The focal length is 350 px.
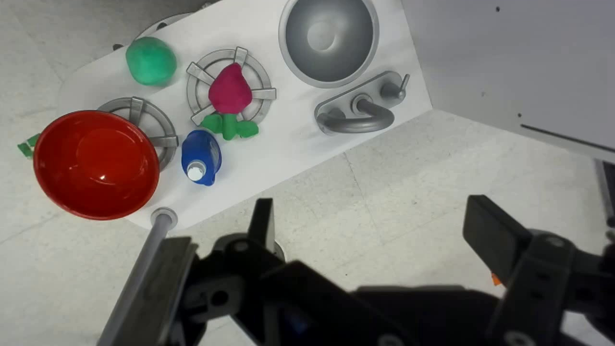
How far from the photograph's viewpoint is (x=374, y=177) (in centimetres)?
110.4

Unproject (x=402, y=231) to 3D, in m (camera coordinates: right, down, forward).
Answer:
(0.316, 0.194, 1.188)

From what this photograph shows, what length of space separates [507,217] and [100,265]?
124.4 cm

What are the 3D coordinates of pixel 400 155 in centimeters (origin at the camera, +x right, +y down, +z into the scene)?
(28.5, -5.9, 109.6)

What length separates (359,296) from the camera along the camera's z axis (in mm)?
97

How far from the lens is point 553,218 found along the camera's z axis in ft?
4.231

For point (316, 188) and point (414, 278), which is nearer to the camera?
point (316, 188)

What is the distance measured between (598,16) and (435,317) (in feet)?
1.018

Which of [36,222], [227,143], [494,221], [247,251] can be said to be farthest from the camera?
[36,222]

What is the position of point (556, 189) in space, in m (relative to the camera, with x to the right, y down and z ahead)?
(0.877, 0.052, 1.249)

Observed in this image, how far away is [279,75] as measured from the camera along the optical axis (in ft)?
1.848

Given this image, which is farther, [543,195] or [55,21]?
[543,195]

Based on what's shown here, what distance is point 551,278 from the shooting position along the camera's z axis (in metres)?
0.092

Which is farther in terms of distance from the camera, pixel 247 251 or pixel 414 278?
pixel 414 278

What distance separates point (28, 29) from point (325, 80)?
789 millimetres

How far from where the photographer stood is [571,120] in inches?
13.56

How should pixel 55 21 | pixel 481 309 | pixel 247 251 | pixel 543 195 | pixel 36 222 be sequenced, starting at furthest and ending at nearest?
pixel 543 195
pixel 36 222
pixel 55 21
pixel 247 251
pixel 481 309

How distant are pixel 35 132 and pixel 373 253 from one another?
105.6cm

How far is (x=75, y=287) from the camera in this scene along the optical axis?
1.116 metres

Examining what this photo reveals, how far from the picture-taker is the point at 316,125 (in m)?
0.598

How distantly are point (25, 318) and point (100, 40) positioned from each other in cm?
90.9

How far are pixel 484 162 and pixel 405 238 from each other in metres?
0.359

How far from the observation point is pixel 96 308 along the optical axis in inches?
45.34
